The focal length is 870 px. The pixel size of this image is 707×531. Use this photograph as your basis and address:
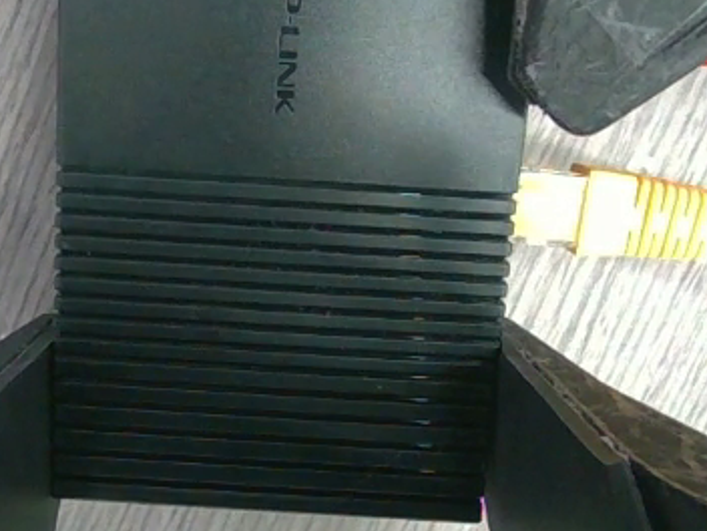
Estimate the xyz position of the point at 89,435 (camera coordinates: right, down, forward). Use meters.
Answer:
(-0.039, 0.025, 0.125)

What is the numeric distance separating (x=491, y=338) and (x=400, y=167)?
0.028m

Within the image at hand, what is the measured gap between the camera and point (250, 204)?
11.9cm

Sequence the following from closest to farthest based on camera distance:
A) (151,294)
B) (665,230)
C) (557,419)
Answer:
(557,419) < (151,294) < (665,230)

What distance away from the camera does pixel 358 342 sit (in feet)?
0.409

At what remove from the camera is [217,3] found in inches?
4.40

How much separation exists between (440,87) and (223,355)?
0.048m

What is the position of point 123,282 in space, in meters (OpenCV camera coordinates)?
(-0.032, 0.002, 0.120)

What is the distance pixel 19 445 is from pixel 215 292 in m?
0.033

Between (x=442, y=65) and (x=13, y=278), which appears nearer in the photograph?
(x=442, y=65)

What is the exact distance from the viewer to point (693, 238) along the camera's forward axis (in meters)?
0.147

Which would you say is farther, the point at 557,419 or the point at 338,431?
the point at 338,431

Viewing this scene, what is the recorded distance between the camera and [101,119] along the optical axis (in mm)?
114

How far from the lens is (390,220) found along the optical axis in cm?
12.0

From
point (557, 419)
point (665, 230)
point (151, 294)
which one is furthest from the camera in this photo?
point (665, 230)

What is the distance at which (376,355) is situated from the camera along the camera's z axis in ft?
0.414

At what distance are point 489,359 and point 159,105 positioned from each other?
59 millimetres

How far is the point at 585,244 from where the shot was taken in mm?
138

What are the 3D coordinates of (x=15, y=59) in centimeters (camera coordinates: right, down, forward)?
(-5.5, -3.4, 13.6)

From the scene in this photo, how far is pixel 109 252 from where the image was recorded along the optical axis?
0.119 meters

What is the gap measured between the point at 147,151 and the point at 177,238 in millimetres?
13
